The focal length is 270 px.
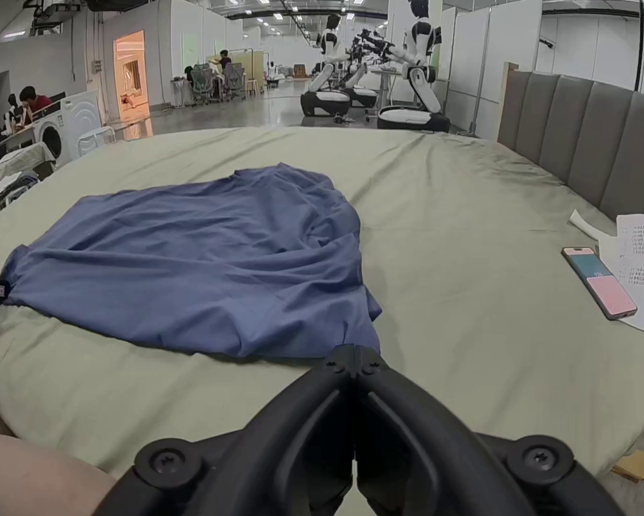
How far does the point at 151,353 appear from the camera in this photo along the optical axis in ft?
0.729

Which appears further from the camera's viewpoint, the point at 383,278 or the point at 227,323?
the point at 383,278

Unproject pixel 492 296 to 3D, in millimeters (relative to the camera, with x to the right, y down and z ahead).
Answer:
(202, 50, 281)

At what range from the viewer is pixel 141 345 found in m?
0.229

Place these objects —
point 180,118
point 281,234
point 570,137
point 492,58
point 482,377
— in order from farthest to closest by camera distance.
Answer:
point 180,118 > point 492,58 > point 570,137 > point 281,234 > point 482,377

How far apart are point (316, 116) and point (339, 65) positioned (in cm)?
88.3

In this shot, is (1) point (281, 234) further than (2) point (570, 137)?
No

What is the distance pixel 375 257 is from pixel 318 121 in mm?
3658

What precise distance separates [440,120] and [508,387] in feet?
8.730

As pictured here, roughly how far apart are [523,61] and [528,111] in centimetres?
199.0

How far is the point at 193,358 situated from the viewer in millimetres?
224

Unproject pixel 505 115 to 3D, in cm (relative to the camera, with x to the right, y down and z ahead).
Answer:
(77.5, -60.2, 86.6)

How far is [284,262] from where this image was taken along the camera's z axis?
30.4cm

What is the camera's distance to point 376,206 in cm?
45.0

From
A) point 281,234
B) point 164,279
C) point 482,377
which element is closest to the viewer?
point 482,377

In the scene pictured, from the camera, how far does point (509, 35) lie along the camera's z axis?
1.694m

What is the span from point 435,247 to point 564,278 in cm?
21.3

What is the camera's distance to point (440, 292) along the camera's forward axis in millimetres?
291

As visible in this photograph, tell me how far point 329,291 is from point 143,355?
198mm

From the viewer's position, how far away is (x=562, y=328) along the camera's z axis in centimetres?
22.9

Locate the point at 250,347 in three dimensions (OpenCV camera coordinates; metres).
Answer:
(-0.063, 0.078, 0.227)

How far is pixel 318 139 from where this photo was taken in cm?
82.0

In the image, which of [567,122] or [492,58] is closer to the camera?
[567,122]
